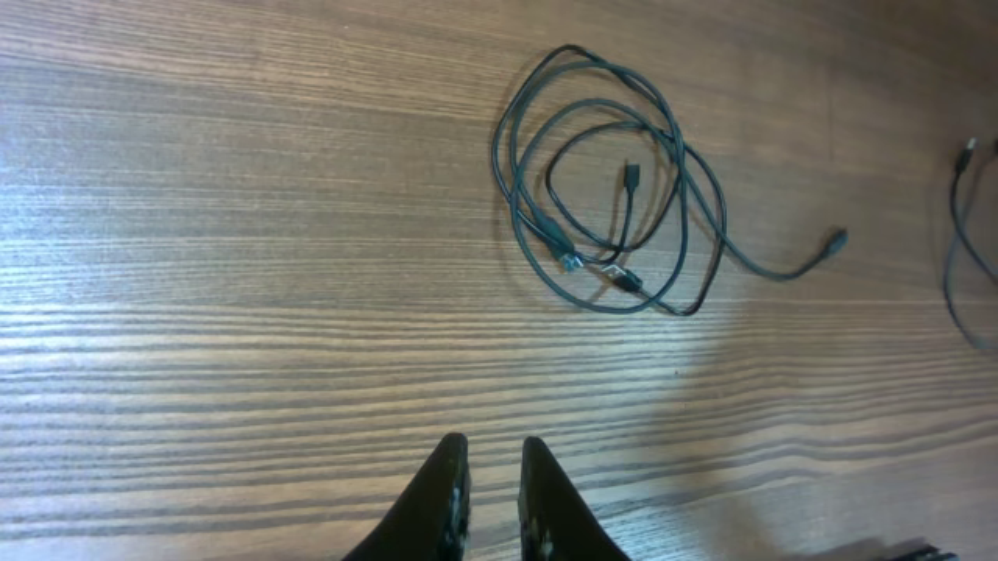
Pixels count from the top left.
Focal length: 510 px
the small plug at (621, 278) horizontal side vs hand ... right
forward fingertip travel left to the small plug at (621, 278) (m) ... 0.251
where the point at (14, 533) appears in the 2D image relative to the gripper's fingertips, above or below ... below
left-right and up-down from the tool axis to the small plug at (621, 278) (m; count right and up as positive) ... 0.085, -0.082
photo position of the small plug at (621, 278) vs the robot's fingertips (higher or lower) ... higher
